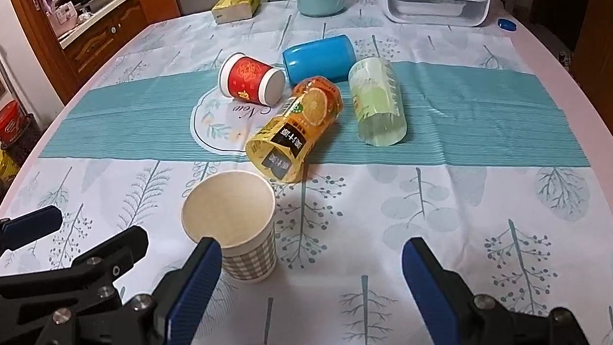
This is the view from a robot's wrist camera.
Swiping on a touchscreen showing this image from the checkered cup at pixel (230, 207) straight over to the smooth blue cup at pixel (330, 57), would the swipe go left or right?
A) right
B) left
A) right
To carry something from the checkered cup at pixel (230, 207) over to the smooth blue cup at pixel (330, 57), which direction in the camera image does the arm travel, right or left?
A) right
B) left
A) right
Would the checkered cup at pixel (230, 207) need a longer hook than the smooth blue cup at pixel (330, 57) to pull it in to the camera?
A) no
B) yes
A) no
